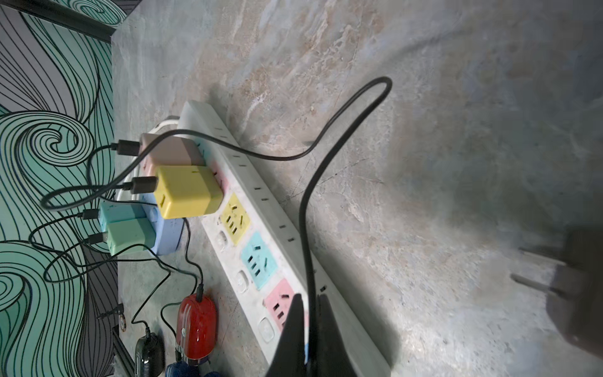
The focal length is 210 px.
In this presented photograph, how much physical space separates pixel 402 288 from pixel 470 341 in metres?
0.04

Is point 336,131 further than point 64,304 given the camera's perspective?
No

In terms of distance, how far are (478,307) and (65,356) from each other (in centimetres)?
86.5

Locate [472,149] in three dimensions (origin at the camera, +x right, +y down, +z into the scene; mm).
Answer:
(90, -19, 115)

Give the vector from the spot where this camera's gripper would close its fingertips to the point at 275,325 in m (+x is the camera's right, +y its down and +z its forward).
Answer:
(-0.024, 0.048, 0.066)

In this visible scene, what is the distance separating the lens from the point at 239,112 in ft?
0.75

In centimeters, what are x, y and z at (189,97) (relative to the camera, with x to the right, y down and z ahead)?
(-16.0, -11.3, 29.0)

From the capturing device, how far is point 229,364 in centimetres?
24.2

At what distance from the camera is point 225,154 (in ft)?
0.66

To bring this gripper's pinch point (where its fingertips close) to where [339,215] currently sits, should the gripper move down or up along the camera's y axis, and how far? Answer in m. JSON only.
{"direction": "up", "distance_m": 0.029}

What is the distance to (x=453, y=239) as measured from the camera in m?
0.12

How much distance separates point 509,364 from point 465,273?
4.4cm

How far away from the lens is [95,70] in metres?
0.53

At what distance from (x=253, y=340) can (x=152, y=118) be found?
36.9 centimetres

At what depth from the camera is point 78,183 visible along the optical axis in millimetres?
517

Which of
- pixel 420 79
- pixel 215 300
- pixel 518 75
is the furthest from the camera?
pixel 215 300

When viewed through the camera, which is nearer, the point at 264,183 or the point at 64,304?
the point at 264,183

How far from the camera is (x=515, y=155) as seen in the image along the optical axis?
0.11 metres

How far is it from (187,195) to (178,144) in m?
0.06

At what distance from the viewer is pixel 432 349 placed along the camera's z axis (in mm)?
128

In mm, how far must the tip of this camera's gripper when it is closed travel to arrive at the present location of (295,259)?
64

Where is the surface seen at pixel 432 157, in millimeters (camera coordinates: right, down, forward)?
(75, -16, 126)

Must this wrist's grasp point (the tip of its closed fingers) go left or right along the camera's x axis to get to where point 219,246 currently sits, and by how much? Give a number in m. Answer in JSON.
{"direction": "left", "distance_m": 0.083}

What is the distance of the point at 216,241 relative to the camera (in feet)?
0.67

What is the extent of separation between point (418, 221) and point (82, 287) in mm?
785

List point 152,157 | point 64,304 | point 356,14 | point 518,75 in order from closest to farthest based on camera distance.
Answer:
point 518,75, point 356,14, point 152,157, point 64,304

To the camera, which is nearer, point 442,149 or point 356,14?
point 442,149
